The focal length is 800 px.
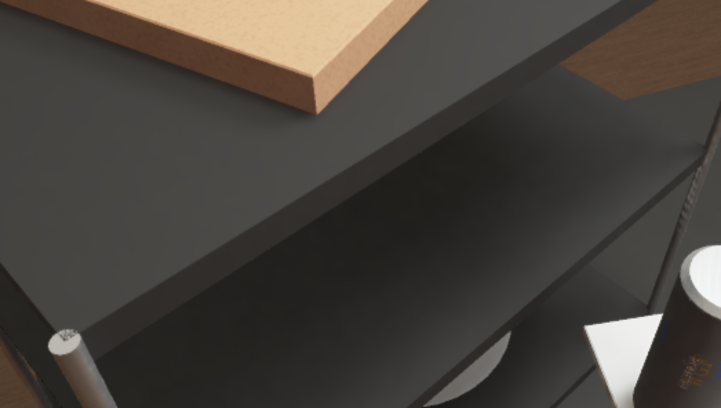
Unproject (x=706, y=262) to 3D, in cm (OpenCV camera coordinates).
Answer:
(18.5, 3.1, 40.9)

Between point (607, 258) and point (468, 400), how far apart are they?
0.247 m

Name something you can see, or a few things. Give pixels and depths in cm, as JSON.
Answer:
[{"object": "can", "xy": [705, 341], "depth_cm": 40.4}]

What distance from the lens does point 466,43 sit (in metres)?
0.367

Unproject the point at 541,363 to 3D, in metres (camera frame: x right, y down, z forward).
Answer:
(0.173, 0.153, 0.747)

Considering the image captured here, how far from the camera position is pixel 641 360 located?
52.3 cm

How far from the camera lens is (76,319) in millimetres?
266

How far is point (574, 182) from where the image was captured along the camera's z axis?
1.993 feet

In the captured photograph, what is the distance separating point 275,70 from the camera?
0.329 meters

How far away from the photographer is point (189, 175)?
1.022 ft

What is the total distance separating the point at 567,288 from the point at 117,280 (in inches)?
24.02

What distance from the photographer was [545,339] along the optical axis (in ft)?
2.509

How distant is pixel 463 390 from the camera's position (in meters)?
0.713
